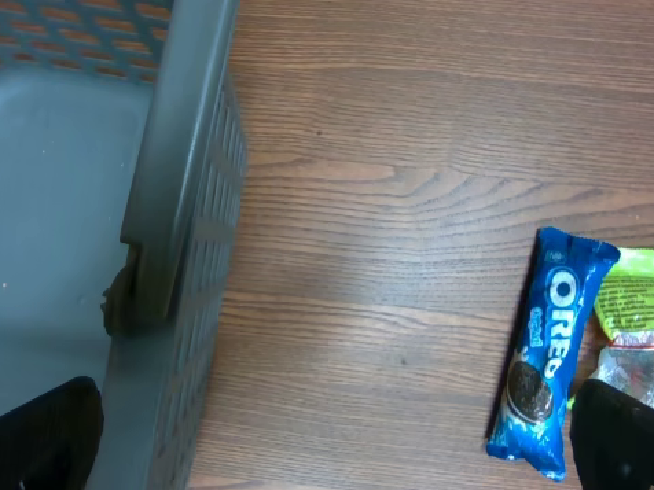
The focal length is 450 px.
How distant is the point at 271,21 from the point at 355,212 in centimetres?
18.7

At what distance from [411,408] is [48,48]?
1.338 ft

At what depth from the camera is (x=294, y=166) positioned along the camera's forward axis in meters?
0.394

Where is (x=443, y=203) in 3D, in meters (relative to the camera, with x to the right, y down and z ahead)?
(0.102, -0.036, 0.393)

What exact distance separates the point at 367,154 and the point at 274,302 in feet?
0.505

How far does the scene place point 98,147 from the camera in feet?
1.218

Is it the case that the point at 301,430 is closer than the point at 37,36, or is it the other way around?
the point at 37,36

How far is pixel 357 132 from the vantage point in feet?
1.298

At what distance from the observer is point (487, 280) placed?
391 millimetres

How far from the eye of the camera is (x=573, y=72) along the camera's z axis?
15.63 inches

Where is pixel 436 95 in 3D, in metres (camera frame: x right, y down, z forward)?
(0.097, -0.134, 0.397)

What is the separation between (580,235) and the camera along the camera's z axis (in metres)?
0.392

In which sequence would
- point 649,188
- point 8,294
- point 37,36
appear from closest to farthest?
point 37,36, point 8,294, point 649,188

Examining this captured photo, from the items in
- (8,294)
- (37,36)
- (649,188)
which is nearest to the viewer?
(37,36)

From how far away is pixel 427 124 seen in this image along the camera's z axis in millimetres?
396

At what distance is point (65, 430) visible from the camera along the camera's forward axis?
0.273 feet

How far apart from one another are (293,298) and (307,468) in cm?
14.9

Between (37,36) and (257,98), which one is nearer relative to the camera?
(37,36)

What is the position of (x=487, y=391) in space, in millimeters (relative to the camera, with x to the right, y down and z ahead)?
(140, 129, 388)

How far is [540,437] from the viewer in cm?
35.2

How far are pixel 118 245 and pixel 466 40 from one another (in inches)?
13.81

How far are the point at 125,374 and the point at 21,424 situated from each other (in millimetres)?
42

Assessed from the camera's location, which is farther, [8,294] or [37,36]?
[8,294]
